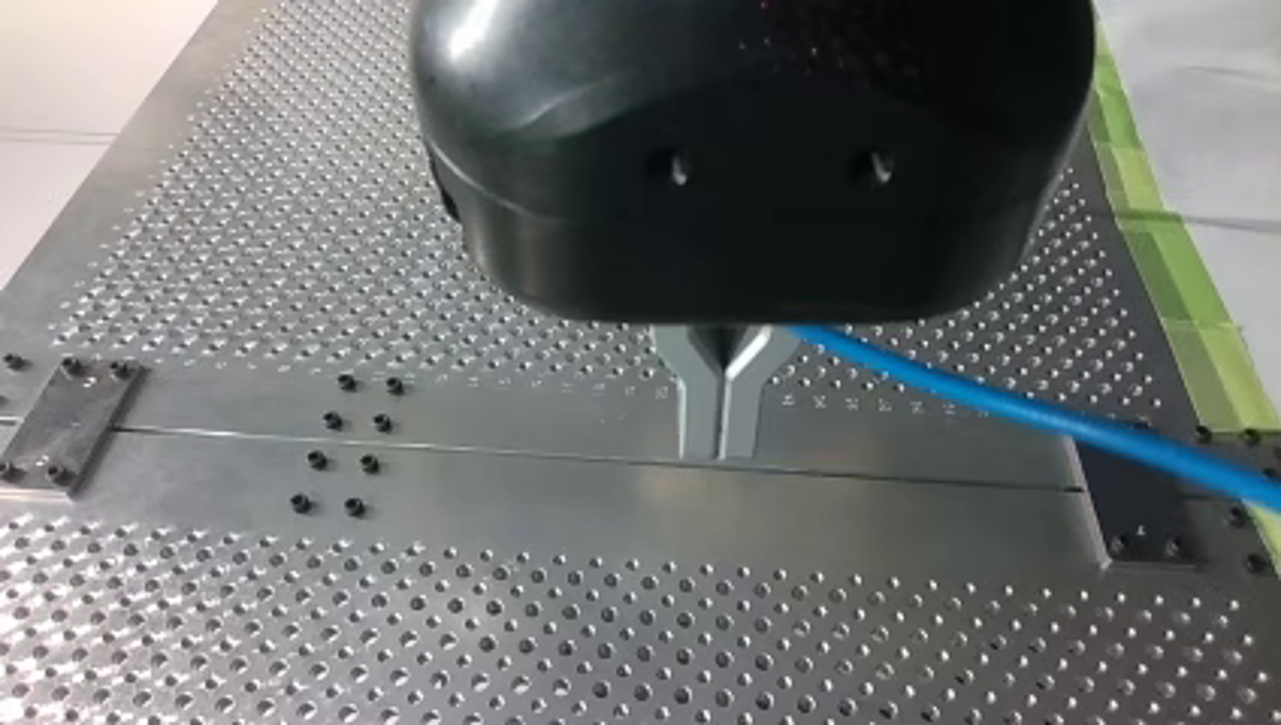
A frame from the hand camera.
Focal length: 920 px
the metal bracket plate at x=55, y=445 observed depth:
536 millimetres
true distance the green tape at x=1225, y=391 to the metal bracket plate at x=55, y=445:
713 millimetres
